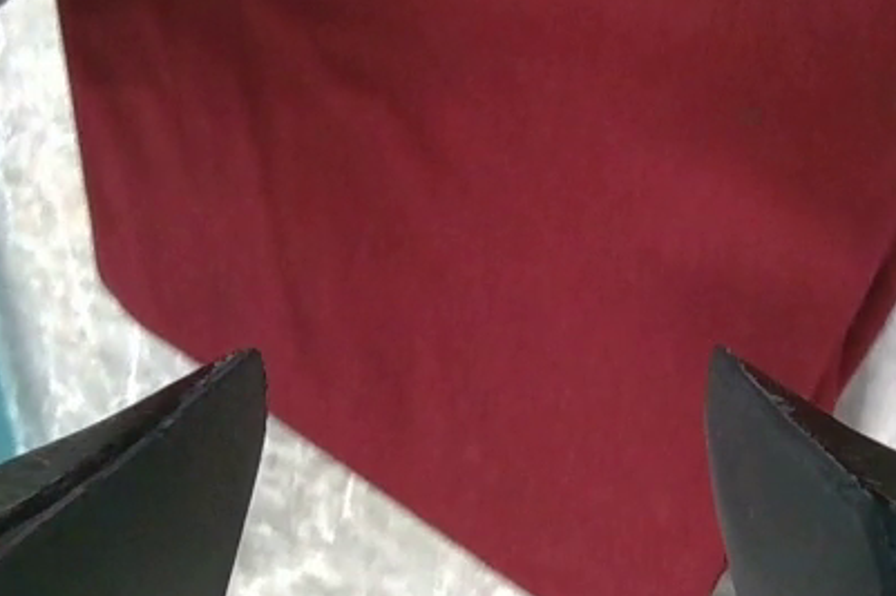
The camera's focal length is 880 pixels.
Query: from the fingertips, is the maroon cloth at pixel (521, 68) under 50mm away
Answer yes or no.
Result: no
